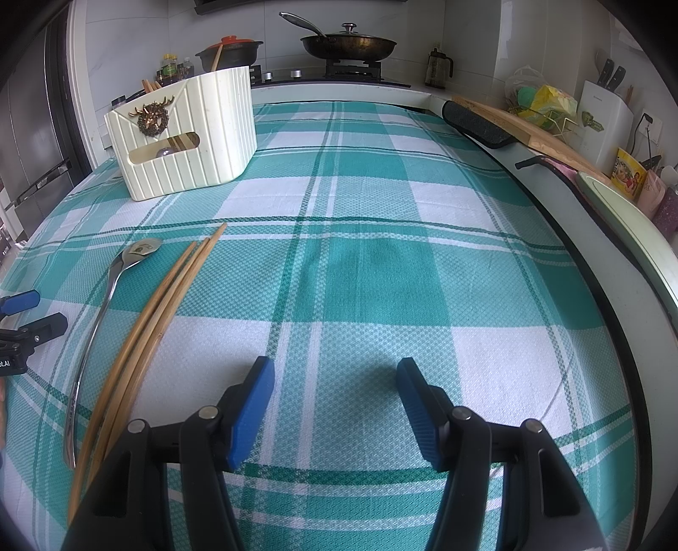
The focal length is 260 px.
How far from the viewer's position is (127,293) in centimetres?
15.0

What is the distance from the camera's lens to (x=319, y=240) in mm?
183

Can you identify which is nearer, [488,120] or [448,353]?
[448,353]

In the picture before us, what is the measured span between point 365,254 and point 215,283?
10.2 cm

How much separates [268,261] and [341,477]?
0.444 ft

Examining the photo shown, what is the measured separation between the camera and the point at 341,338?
13.3cm

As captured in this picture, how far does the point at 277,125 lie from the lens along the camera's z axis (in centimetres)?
39.4

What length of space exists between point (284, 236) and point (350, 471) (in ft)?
0.516

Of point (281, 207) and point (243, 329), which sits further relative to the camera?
point (281, 207)

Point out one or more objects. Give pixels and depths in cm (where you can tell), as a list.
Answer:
- green-and-white checked cloth [382,271]: 16.3 cm
- spoon [98,314]
- pan [348,45]
- cream holder [187,136]: 19.3 cm
- dark fridge [34,140]

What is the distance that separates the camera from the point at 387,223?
0.641 feet

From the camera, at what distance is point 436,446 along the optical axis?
0.211ft

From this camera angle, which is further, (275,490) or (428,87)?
(428,87)

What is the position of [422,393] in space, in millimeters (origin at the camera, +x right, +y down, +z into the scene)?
(32, 37, 87)

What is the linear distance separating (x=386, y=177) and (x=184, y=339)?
0.235 meters

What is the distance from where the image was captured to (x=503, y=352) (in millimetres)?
125

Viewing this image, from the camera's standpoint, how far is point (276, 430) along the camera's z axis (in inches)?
4.06

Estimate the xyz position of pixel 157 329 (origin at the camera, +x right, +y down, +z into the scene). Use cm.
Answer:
(-10.5, 2.2, 12.9)
